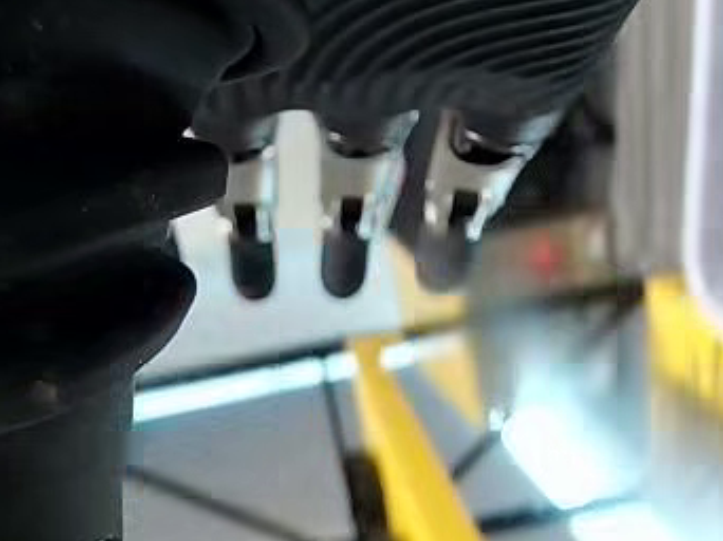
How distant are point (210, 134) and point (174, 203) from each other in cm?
5.7

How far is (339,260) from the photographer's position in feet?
0.573

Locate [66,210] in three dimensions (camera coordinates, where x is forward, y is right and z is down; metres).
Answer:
(0.057, -0.027, -0.006)

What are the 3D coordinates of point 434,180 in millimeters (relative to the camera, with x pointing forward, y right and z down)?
(161, 17, -20)

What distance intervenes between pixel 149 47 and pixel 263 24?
1.7 cm

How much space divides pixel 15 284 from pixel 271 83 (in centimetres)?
6.0

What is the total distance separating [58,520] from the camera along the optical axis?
0.064 m

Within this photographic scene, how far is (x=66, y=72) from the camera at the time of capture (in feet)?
0.181

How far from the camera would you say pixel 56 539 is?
2.54 inches

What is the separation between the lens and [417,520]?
67.3 cm

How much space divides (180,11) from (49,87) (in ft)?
0.048

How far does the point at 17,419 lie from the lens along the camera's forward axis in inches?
2.21

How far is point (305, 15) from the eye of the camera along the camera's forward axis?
8.0 centimetres

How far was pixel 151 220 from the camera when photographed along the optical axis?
0.066 meters

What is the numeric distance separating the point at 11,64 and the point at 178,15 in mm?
17

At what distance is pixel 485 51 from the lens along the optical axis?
102mm

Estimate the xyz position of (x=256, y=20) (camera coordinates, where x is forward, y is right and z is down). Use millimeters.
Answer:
(73, -11, -27)
